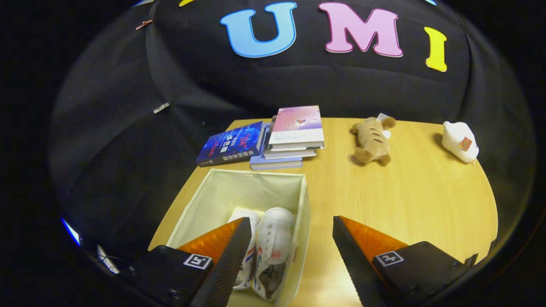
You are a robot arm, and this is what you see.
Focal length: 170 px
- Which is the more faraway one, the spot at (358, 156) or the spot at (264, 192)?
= spot at (358, 156)
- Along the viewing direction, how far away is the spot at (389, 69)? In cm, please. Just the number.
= 48.4
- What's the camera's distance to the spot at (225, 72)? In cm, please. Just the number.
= 66.0
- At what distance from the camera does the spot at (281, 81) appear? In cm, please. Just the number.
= 65.0
